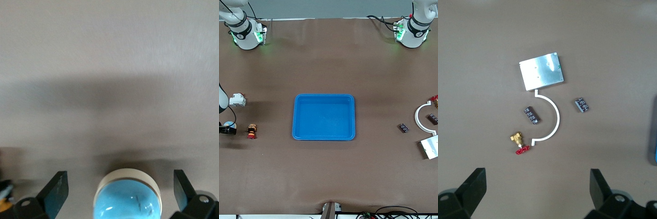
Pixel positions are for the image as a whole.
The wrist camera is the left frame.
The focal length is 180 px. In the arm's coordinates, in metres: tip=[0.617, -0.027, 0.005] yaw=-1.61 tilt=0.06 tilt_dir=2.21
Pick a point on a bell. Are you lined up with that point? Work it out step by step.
Bell: at (128, 200)
Going straight down, the gripper lands at: (120, 173)
Offset right in the picture ≈ 0.008 m
Offset up in the picture ≈ -0.013 m
Picture right, in the arm's axes = (cos(yaw), sin(yaw)) = (cos(-1.61), sin(-1.61)) = (-0.039, -0.999)
Picture up, in the arm's axes = (-sin(yaw), cos(yaw)) = (0.999, -0.039)
Move = offset right × picture right + offset up × picture up = 0.008 × (-0.039, -0.999) + (-0.013) × (0.999, -0.039) = (-0.013, -0.007) m
Goal = tip + move = (0.617, -0.027) + (-0.013, -0.007) = (0.604, -0.034) m
Distance to move = √((-0.013)² + (-0.007)²) = 0.015 m
Lined up (within 0.02 m)? 0.015 < 0.02, so yes
